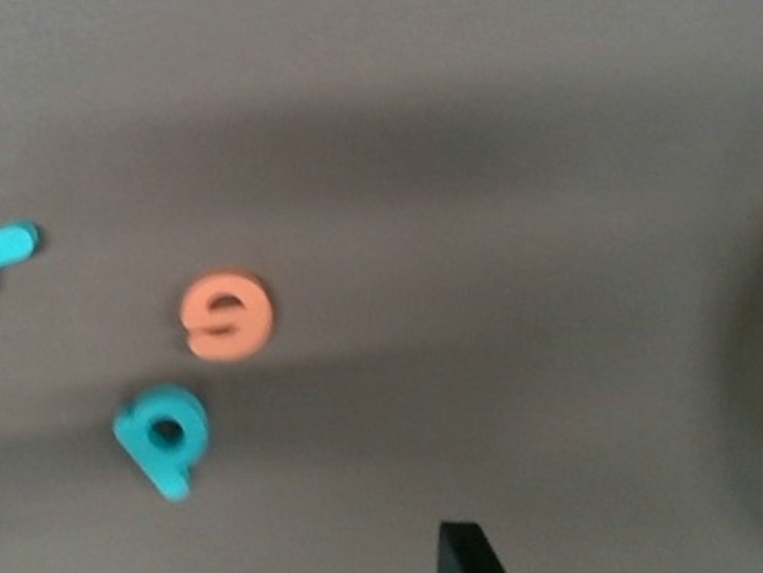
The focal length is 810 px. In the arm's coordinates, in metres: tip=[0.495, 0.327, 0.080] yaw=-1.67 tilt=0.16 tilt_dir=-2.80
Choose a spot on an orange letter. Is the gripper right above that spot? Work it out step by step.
Orange letter: pixel (227, 312)
Where the gripper would land: (204, 375)
Error right in the picture ≈ 0.008 m
Error up in the picture ≈ 0.023 m
Picture right, in the arm's axes = (cos(yaw), sin(yaw)) = (cos(-1.67), sin(-1.67)) = (-0.099, -0.995)
Picture up, in the arm's axes = (-sin(yaw), cos(yaw)) = (0.995, -0.099)
Move = error right * picture right + error up * picture up = 0.008 * (-0.099, -0.995) + 0.023 * (0.995, -0.099) = (0.022, -0.010) m
Target = tip + move = (0.495, 0.327) + (0.022, -0.010) = (0.517, 0.317) m
Distance to move = sqrt(0.022^2 + (-0.010)^2) = 0.024 m
Lined up (within 0.02 m)? 0.024 >= 0.02, so no
